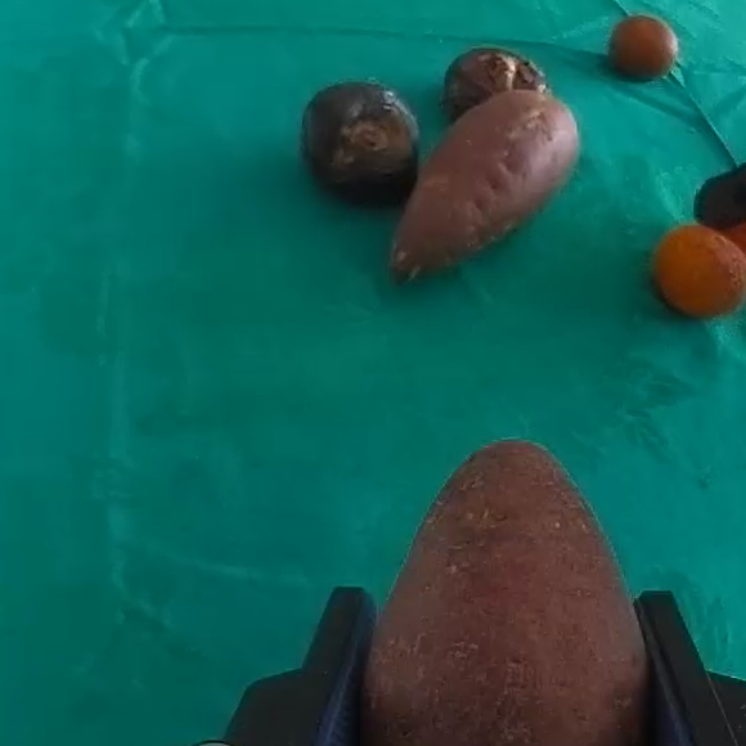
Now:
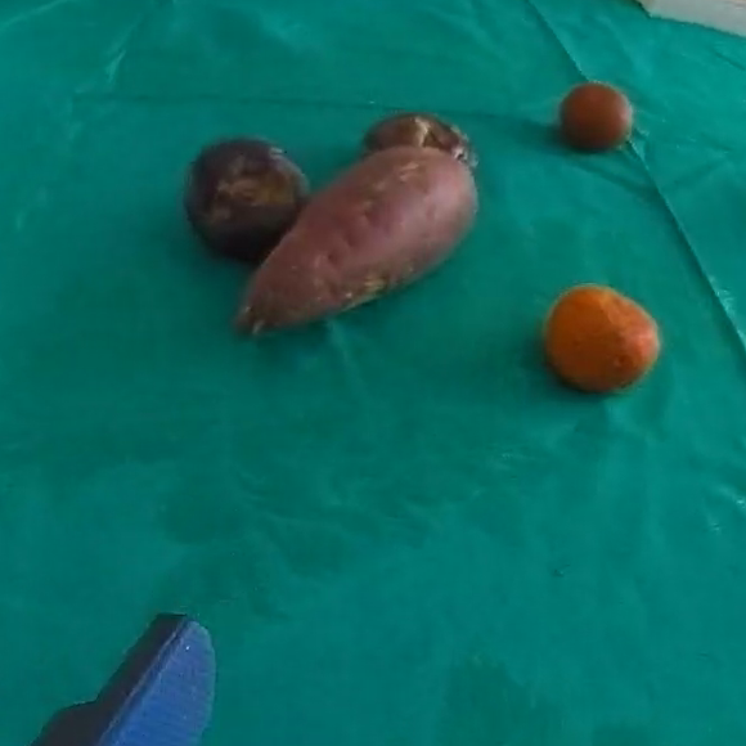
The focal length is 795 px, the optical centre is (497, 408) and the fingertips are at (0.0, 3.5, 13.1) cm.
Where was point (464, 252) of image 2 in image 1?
[559, 186]
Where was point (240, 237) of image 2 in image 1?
[364, 181]
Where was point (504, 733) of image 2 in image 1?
[693, 627]
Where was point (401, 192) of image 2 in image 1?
[531, 140]
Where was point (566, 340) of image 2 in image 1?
[679, 275]
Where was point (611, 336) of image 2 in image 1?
[722, 273]
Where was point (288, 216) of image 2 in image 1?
[408, 160]
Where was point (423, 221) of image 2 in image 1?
[550, 167]
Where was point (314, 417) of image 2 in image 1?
[471, 356]
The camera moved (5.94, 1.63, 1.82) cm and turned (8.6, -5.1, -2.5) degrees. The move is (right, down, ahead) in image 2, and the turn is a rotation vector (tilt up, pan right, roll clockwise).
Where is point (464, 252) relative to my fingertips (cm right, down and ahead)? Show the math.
Match in image 1: (559, 186)
Lens distortion: small
Corrected for the turn = (559, 186) rotated by (-8.6, 5.1, 2.5) degrees = (635, 313)
Parallax in x = 635 - 464 = 171 px
Pixels from centre = 635 - 497 = 138 px
Depth = (focal length · move right - pixels from centre · move ahead) / parallax = (795 · 5.94 - 138 · 1.82) / 171 = (4722.3 - 251.16) / 171 = 4471.14 / 171 = 26.1 cm
Right of the camera = (x - centre x) · depth / focal length = (464 - 497) · 26.1 / 795 = -1.1 cm
Down from the camera = (y - centre y) · depth / focal length = (252 - 408) · 26.1 / 795 = -5.1 cm
Offset = (right, down, depth) - fingertips = (-1.1, -5.1, 26.1) - (0.0, 3.5, 13.1) = (-1.1, -8.6, 13.0) cm
Between the fingers? no
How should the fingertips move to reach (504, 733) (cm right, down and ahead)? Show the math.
Match in image 1: (693, 627)
Lens distortion: significant, but it mostly cancels in the depth
Corrected for the turn = (693, 627) rotated by (-8.6, 5.1, 2.5) degrees = (770, 781)
Parallax in x = 770 - 504 = 266 px
Pixels from centre = 770 - 497 = 273 px
Depth = (focal length · move right - pixels from centre · move ahead) / parallax = (795 · 5.94 - 273 · 1.82) / 266 = (4722.3 - 496.86) / 266 = 4225.44 / 266 = 15.9 cm
Right of the camera ≈ 0.1 cm
Down from the camera ≈ 6.9 cm
Offset = (right, down, depth) - fingertips = (0.1, 6.9, 15.9) - (0.0, 3.5, 13.1) = (0.1, 3.4, 2.8) cm
Between the fingers? no
